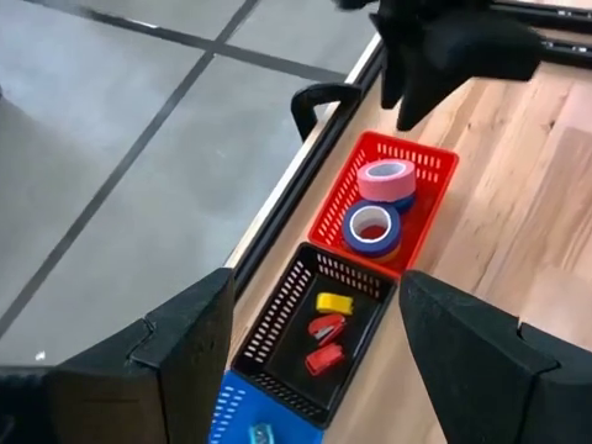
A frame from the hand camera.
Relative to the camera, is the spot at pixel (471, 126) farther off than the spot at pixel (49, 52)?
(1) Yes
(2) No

2

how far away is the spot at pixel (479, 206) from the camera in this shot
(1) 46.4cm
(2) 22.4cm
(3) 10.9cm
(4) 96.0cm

1

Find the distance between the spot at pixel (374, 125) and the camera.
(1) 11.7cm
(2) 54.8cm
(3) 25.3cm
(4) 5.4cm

2

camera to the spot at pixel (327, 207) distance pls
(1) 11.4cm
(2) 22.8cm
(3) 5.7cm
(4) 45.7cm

4

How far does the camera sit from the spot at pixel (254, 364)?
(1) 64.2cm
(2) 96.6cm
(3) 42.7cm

3

